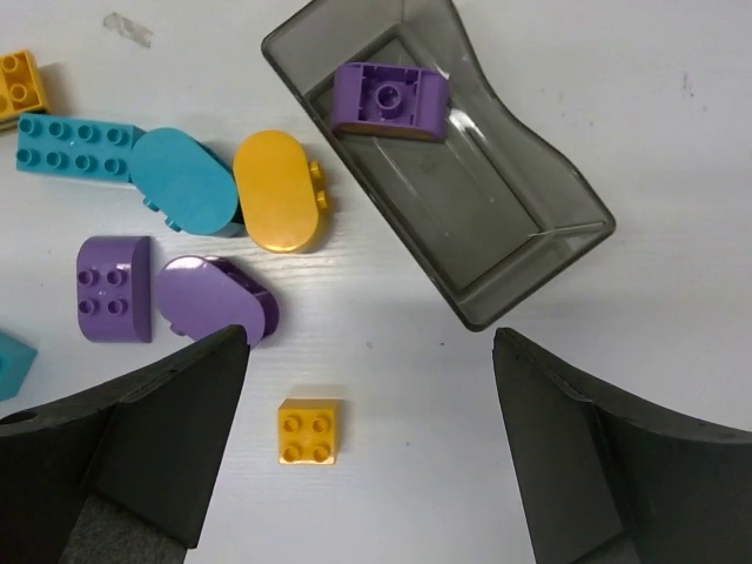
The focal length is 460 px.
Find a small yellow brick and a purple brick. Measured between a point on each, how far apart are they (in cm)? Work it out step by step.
Small yellow brick: at (311, 431), depth: about 25.2 cm
Purple brick: at (113, 288), depth: about 25.0 cm
Offset in the image plane: about 13.4 cm
Depth offset = 25.2 - 25.0 = 0.2 cm
Straight-line distance = sqrt(offset in the image plane^2 + depth offset^2) = sqrt(13.4^2 + 0.2^2) = 13.4 cm
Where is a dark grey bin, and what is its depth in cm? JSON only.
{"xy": [505, 225], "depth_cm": 26.3}
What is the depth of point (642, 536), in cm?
6.6
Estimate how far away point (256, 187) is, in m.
0.234
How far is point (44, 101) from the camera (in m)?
0.250
